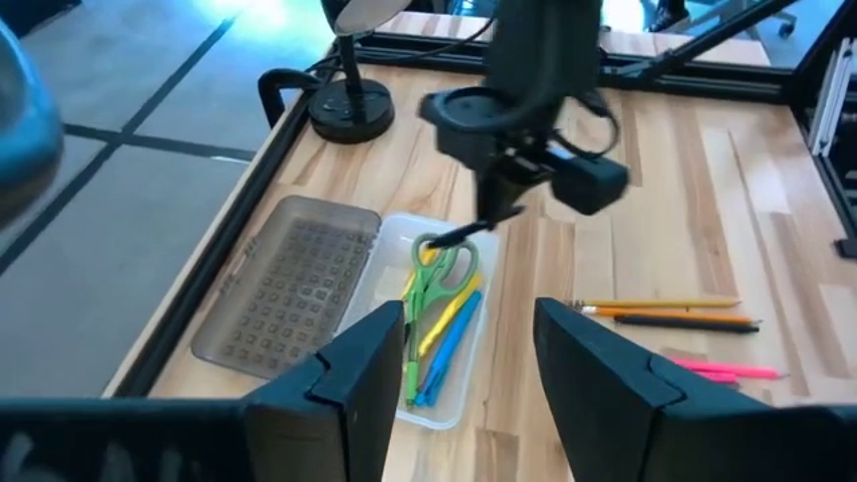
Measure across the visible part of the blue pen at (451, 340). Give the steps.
Actual size ≈ 12.9 cm
Edges: (423, 406), (472, 292)
Size in the image = sqrt((472 - 423)^2 + (406 - 292)^2) = 124 px
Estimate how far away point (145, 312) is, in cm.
143.3
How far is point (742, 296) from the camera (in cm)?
47.2
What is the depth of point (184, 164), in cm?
186.9
